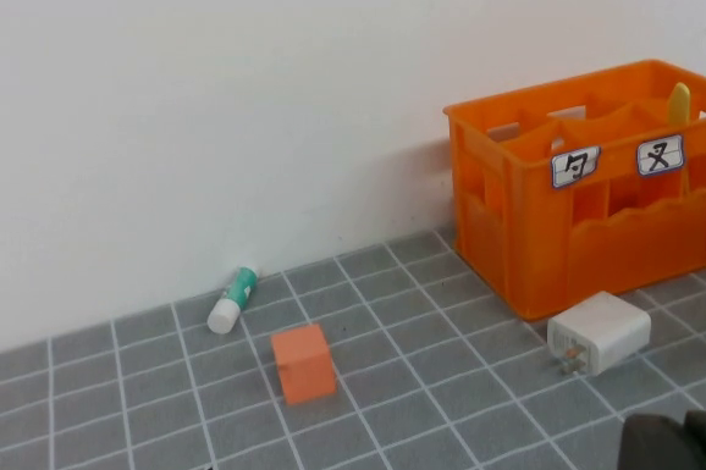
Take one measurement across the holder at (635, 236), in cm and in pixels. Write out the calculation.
Physical size ~ 19.0 cm
Edges: (588, 74), (637, 287)
Size in pixels = sqrt((637 - 588)**2 + (287 - 74)**2) = 219 px
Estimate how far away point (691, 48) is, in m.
0.712
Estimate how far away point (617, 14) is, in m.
0.665
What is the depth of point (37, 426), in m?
0.528
